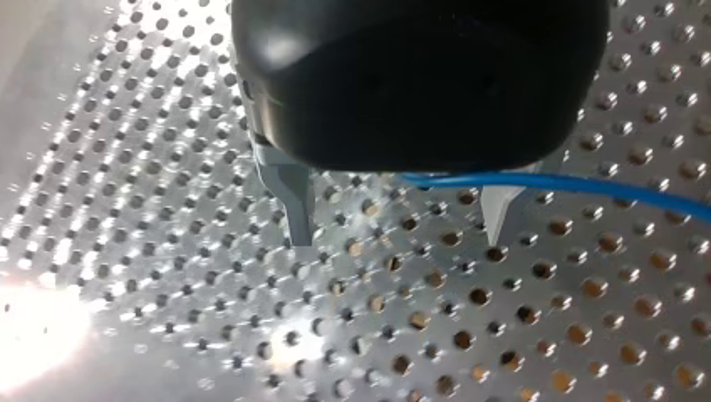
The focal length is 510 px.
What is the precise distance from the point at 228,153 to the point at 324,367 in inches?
4.74

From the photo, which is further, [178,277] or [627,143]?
[178,277]

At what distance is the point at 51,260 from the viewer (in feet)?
0.910

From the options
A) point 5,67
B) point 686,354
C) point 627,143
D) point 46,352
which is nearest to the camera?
point 686,354

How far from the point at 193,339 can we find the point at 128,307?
0.137 feet

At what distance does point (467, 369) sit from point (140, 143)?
20.7 cm

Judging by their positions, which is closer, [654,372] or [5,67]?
[654,372]

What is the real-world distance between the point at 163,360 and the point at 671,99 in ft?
0.845

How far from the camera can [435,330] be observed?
21.8 centimetres

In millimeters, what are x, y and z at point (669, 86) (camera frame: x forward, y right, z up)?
(217, 131, 56)

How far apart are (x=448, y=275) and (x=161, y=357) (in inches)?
5.64

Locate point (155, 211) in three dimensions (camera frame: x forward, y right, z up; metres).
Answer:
(0.268, -0.108, 0.003)

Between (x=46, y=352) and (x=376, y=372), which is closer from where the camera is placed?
(x=376, y=372)

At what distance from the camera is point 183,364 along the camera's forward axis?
243mm

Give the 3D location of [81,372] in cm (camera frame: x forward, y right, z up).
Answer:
(25.7, -14.0, -7.8)

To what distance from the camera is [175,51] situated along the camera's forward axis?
0.954 feet

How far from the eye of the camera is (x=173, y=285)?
25.5 centimetres

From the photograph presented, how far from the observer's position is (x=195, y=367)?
0.241 m

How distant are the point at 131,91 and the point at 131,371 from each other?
154 mm

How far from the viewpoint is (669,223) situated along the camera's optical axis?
204 millimetres

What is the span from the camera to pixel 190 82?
283mm

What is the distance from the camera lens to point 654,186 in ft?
0.688

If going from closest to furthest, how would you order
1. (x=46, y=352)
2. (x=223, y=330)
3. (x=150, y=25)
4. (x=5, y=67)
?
(x=223, y=330), (x=46, y=352), (x=150, y=25), (x=5, y=67)
